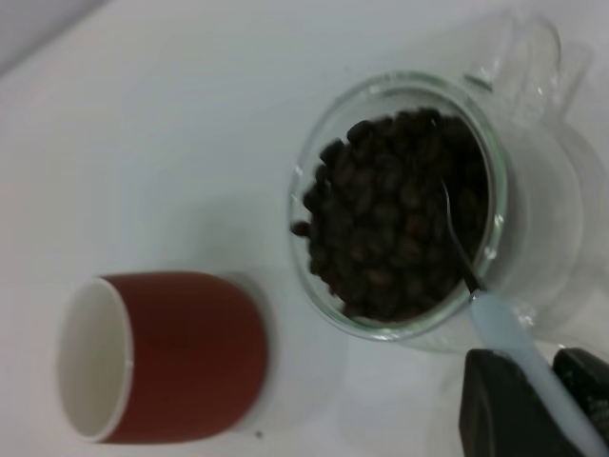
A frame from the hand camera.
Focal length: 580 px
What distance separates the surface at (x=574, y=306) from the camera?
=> 0.221 meters
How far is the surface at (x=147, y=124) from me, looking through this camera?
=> 0.436 meters
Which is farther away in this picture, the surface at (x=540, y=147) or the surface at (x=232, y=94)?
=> the surface at (x=232, y=94)
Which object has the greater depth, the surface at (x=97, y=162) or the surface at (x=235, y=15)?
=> the surface at (x=97, y=162)
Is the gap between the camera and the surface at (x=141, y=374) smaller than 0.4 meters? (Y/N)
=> Y
